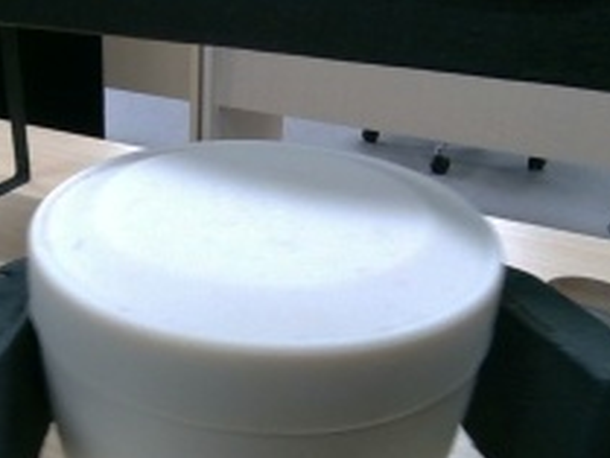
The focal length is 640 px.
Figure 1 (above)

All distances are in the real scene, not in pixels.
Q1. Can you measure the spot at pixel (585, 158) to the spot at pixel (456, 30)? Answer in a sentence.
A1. The spot at pixel (585, 158) and the spot at pixel (456, 30) sit about 4.5 ft from each other.

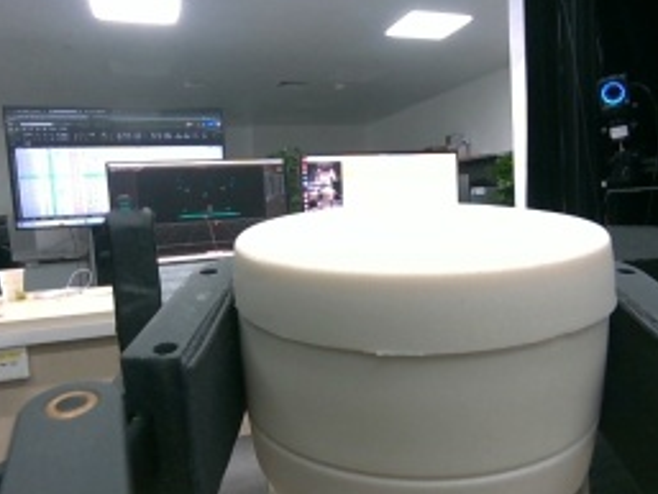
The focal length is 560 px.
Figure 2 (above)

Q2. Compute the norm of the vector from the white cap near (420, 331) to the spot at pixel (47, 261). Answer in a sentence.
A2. The white cap near (420, 331) and the spot at pixel (47, 261) are 14.8 ft apart.

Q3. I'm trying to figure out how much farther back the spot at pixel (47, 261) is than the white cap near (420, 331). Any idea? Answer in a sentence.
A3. Subtracting the depth of the white cap near (420, 331) from that of the spot at pixel (47, 261) gives 13.3 ft.

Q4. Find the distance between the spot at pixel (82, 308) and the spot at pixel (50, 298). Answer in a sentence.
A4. The straight-line distance between the spot at pixel (82, 308) and the spot at pixel (50, 298) is 0.9 ft.

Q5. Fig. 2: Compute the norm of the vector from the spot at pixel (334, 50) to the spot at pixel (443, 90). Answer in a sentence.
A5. The direct distance between the spot at pixel (334, 50) and the spot at pixel (443, 90) works out to 5.5 ft.

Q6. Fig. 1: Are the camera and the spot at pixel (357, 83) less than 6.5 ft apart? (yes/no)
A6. yes

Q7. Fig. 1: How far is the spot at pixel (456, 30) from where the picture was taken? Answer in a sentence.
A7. The spot at pixel (456, 30) sits 0.4 ft from the camera.

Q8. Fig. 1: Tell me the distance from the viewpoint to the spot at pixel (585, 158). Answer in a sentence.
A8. The camera depth at the spot at pixel (585, 158) is 4.6 ft.

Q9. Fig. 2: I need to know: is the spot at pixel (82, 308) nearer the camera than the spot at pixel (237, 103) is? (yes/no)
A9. yes

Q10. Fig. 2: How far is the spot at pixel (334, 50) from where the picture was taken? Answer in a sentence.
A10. The estimated depth of the spot at pixel (334, 50) from the camera is 15.2 ft.

